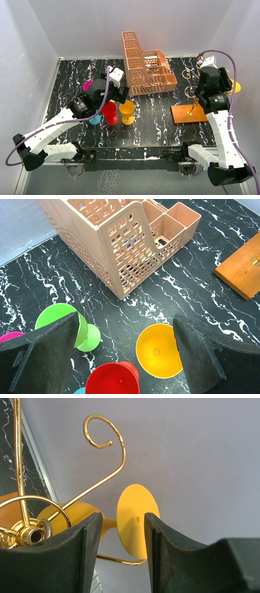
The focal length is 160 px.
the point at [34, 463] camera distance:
16.4 in
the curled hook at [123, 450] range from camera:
6.8 in
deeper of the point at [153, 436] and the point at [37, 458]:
The point at [37, 458]
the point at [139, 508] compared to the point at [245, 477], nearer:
The point at [139, 508]
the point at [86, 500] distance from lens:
15.7 in
